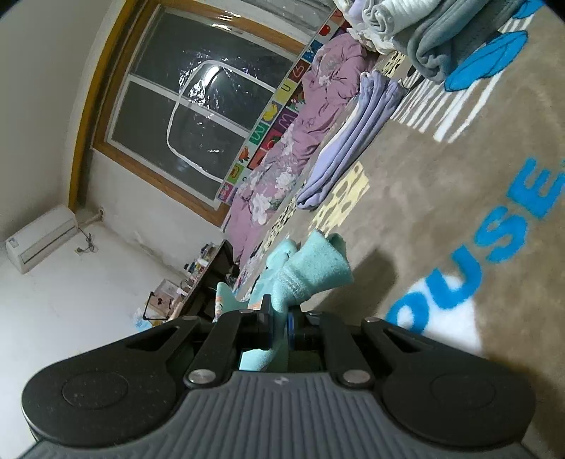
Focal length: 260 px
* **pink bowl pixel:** no pink bowl in this image
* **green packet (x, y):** not found
* **the spot at 388,29 observed depth:** 0.20 metres
* **bedspread position in the image:** 441,197
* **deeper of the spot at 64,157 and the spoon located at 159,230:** spoon not visible
